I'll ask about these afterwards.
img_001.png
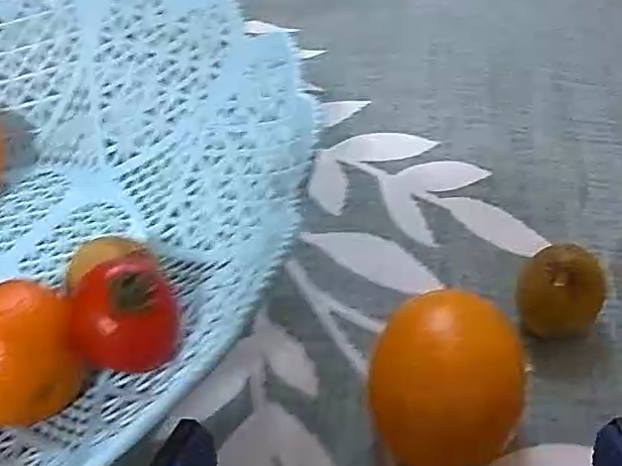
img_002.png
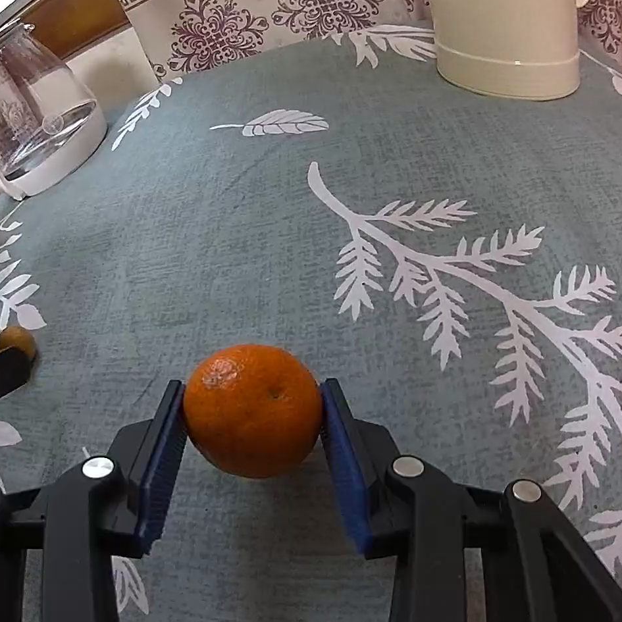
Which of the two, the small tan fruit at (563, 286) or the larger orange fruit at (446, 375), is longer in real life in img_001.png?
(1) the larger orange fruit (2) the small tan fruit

(1) the larger orange fruit

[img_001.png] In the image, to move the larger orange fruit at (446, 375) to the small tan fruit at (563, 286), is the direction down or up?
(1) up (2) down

(1) up

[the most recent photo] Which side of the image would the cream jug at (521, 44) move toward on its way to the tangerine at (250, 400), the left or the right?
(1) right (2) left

(2) left

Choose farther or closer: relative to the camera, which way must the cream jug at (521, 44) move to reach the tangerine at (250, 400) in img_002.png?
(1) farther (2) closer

(2) closer

